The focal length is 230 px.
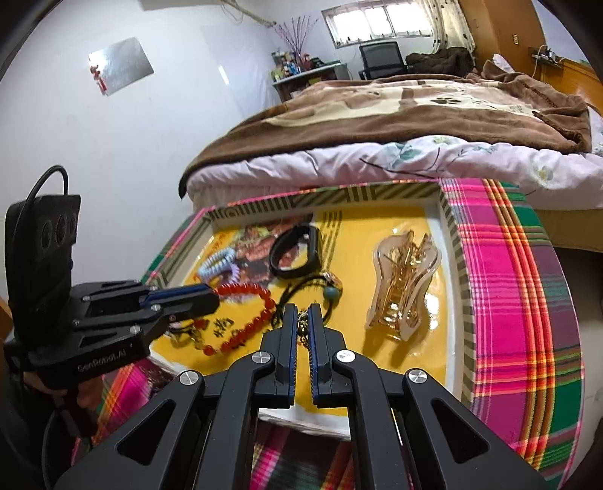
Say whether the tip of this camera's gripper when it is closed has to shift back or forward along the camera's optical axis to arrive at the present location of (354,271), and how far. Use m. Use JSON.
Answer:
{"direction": "forward", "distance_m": 0.075}

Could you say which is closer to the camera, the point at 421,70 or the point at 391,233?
the point at 391,233

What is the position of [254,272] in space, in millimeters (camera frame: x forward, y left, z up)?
(248, 49, -21)

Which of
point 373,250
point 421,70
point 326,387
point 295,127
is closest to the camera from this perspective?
point 326,387

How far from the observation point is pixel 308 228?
0.25 m

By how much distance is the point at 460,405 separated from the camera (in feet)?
0.16

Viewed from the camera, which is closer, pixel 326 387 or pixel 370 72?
pixel 326 387

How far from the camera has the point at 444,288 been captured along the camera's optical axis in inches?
6.30

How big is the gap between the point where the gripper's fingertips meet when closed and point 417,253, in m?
0.09

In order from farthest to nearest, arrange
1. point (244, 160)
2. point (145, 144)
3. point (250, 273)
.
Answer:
point (145, 144), point (244, 160), point (250, 273)

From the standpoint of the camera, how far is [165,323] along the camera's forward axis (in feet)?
0.42

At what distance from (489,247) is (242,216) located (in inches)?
12.27

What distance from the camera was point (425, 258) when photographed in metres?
0.14

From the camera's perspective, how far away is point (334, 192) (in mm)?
257

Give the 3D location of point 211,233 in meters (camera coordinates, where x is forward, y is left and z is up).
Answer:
(0.348, 0.139, 0.031)

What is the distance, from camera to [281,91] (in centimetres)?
213.3

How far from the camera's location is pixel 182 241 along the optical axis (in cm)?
30.1

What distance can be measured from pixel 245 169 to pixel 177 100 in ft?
3.95

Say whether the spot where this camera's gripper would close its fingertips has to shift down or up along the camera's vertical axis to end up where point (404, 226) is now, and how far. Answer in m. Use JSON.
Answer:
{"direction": "up", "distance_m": 0.063}

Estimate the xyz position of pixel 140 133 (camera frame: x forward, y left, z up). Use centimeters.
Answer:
(103.6, 98.1, 73.3)

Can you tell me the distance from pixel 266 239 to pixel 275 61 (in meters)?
2.82

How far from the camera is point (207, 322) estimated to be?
0.22 m

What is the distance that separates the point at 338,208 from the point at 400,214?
2.86 inches

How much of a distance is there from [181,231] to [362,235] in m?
0.35

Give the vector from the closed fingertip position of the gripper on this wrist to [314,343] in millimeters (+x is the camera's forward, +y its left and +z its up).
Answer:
(-40, -5, 0)

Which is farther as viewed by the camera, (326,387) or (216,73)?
(216,73)

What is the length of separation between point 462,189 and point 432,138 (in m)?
0.30
